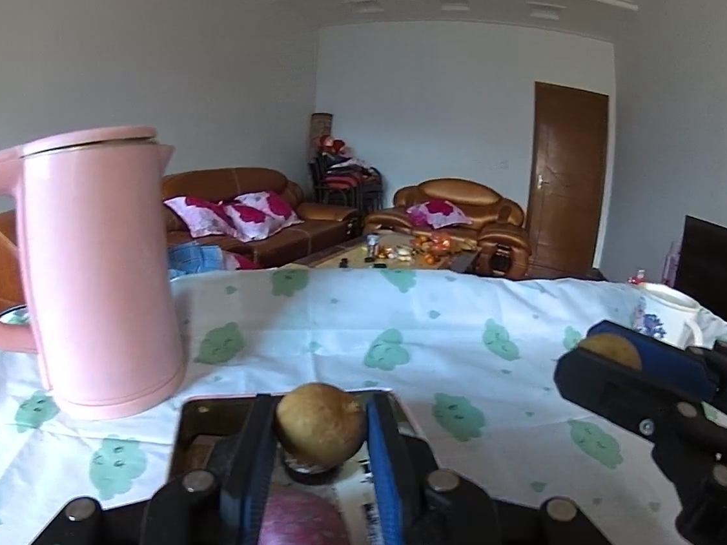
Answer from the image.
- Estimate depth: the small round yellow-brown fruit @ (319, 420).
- roughly 10.5cm
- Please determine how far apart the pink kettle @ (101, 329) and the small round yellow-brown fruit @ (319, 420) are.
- roughly 23.9cm
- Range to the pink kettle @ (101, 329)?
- roughly 27.2cm
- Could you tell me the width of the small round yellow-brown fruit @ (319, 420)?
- roughly 2.4cm
